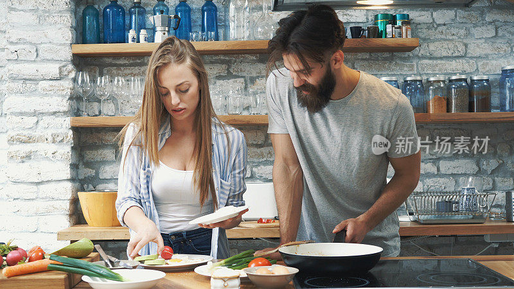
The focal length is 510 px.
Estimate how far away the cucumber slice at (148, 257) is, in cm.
155.9
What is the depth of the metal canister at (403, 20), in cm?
344.7
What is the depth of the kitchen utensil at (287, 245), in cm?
154.6
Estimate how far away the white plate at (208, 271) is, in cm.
142.3
